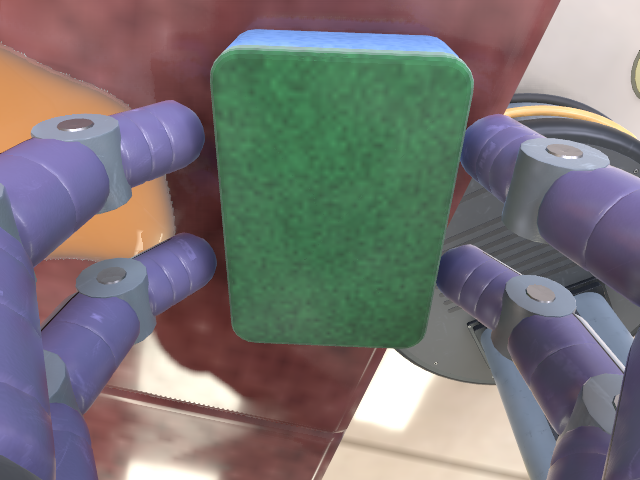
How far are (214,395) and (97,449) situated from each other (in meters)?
0.079

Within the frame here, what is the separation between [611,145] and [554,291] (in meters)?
0.758

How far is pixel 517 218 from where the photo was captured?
116 mm

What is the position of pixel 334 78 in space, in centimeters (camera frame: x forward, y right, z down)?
(11.7, 0.3, -3.9)

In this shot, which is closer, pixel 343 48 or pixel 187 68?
pixel 343 48

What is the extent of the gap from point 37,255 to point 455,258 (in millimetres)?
116

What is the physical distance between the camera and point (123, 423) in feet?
0.785

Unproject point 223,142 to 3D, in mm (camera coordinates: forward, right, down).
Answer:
(127, -25, -25)

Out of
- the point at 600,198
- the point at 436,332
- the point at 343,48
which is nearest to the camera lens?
the point at 600,198

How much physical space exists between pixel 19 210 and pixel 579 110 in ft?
2.998

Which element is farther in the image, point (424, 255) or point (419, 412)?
point (419, 412)

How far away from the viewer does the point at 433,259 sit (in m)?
0.144

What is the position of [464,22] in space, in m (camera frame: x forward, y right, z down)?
(0.139, 0.041, -0.062)

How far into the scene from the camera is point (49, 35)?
144 millimetres

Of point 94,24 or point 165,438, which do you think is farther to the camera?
point 165,438

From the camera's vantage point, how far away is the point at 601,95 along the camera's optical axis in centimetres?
98.1

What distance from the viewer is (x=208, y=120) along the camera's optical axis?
0.514 feet

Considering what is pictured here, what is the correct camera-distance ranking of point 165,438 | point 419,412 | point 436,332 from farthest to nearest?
point 419,412, point 436,332, point 165,438

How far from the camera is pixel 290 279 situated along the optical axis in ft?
0.491

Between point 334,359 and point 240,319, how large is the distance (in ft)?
0.221

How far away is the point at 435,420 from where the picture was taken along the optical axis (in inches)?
60.01

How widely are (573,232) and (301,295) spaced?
0.081 meters

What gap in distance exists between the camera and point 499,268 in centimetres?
15.0
